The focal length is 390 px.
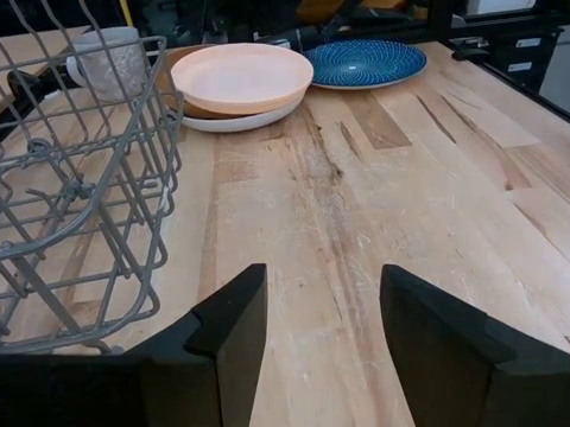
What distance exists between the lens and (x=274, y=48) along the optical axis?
1.872 feet

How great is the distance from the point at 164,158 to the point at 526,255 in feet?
1.21

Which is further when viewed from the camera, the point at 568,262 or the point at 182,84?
the point at 182,84

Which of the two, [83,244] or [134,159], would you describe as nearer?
[83,244]

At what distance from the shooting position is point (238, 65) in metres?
0.56

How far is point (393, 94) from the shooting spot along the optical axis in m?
0.52

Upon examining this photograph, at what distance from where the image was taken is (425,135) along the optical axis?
1.435ft

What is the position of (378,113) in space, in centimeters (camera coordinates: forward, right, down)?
(48.6, 11.7, -12.6)

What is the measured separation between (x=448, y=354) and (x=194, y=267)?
26.6 centimetres

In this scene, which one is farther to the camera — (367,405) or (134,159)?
(134,159)

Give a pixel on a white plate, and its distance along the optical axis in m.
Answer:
[252, 120], 0.464 m

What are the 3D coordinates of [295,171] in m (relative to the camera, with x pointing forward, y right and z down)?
(0.404, 0.010, -0.044)

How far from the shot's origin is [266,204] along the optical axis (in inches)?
14.40

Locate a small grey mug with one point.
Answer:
[109,59]

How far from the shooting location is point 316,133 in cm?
46.0

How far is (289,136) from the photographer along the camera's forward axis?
458mm

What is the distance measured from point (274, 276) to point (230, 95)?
302mm

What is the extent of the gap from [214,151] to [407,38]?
44.5 centimetres

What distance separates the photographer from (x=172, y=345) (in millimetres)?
62
